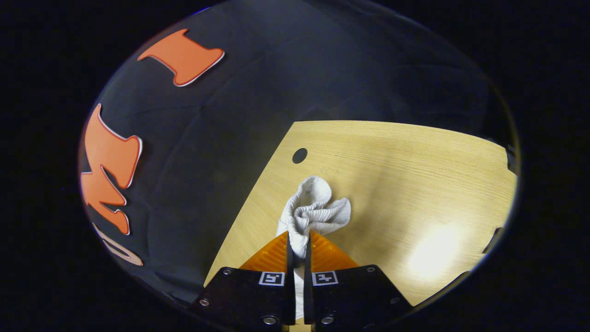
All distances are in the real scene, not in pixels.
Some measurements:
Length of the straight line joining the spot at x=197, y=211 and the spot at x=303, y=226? A straight line from the spot at x=197, y=211 to the spot at x=303, y=226 would be 46.6cm long.
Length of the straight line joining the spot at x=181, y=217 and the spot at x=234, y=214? A straight line from the spot at x=181, y=217 to the spot at x=234, y=214 would be 21.6cm long.
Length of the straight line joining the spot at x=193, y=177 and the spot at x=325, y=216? A straight line from the spot at x=193, y=177 to the spot at x=325, y=216 would be 42.1cm long.
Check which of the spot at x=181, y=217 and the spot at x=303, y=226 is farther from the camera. In terms of distance to the camera, between the spot at x=181, y=217 and the spot at x=303, y=226 the larger belongs to the spot at x=181, y=217.
